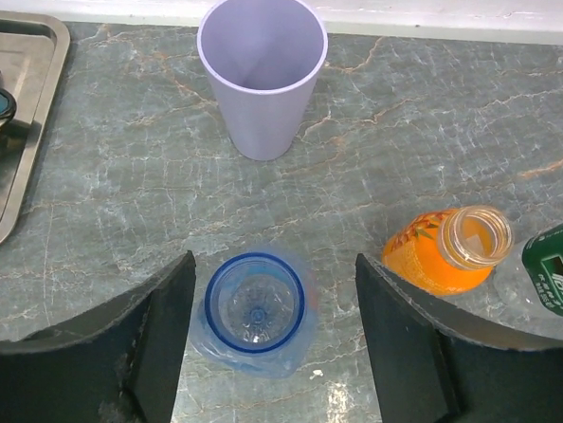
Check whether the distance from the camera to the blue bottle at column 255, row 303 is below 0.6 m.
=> yes
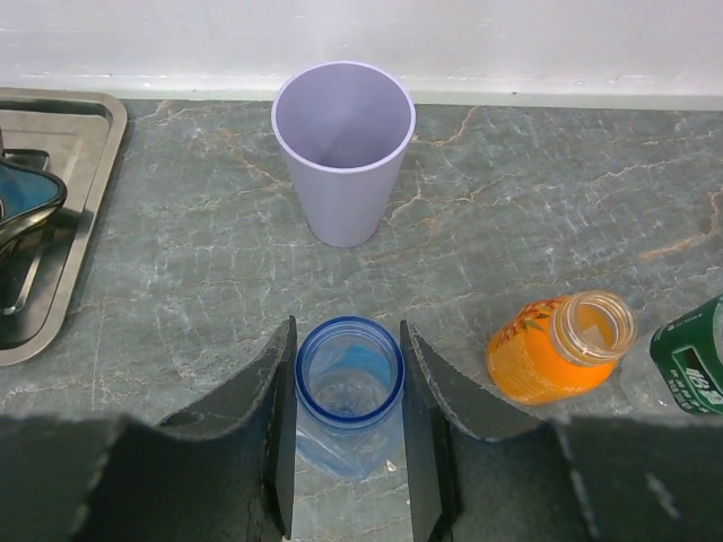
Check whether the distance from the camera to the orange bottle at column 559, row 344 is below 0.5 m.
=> yes
